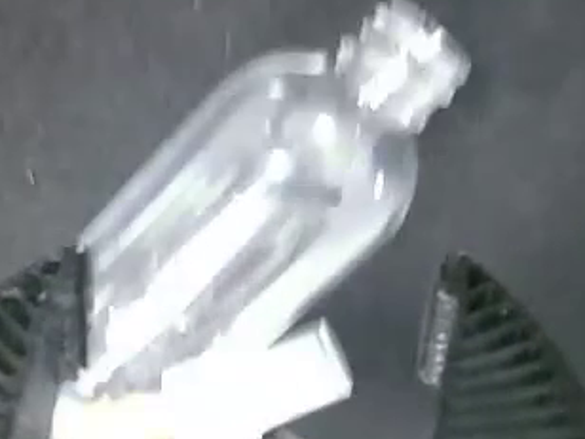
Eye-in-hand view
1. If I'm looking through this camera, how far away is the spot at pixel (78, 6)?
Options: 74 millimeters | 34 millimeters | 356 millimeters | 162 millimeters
162 millimeters
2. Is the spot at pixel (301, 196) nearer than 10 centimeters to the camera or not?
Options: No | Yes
No
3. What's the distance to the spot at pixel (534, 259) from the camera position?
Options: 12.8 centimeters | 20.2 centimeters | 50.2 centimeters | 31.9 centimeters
20.2 centimeters
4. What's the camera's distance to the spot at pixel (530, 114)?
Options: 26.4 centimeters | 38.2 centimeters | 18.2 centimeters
18.2 centimeters
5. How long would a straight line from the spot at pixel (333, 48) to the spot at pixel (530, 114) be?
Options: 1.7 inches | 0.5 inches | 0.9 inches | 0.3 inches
1.7 inches
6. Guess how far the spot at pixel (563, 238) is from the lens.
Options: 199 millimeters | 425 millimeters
199 millimeters
